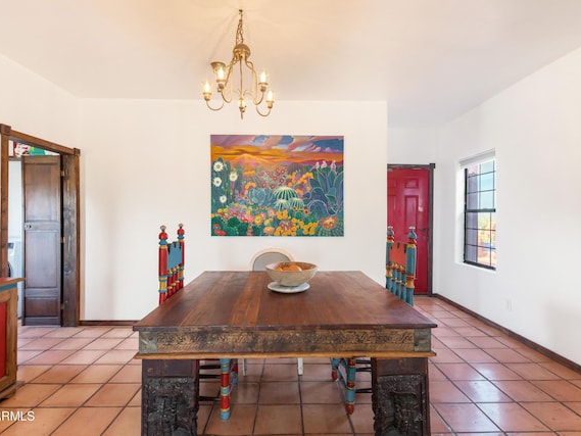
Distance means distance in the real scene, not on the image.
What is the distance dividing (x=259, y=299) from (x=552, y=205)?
9.04ft

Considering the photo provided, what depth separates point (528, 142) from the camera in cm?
293

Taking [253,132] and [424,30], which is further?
[253,132]

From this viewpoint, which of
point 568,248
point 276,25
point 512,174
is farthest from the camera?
point 512,174

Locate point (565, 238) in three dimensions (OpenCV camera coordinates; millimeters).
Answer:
(2320, 173, 2555)

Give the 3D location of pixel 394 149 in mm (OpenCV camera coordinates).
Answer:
(1593, -1045, 4604)

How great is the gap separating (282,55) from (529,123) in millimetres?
2446

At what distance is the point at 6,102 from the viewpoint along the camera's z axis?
8.34 ft

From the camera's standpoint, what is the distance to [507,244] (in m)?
3.18

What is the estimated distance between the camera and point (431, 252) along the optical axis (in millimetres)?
4592

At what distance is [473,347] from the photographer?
2.86m

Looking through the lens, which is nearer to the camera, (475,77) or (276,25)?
(276,25)

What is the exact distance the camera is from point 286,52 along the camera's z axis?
2457 millimetres

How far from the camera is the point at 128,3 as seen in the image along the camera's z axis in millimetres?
1886

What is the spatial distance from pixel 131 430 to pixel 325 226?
8.07 feet

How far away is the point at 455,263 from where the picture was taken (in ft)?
13.6

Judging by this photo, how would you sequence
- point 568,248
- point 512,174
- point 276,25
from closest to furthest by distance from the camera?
point 276,25
point 568,248
point 512,174

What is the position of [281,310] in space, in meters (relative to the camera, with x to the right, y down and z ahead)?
(-0.04, 0.44, 1.41)

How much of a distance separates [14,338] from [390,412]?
8.02ft

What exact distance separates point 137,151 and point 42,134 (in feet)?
2.76

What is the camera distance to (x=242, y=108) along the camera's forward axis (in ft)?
7.04

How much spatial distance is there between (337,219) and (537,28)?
225 cm

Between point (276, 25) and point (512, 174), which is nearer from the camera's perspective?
point (276, 25)
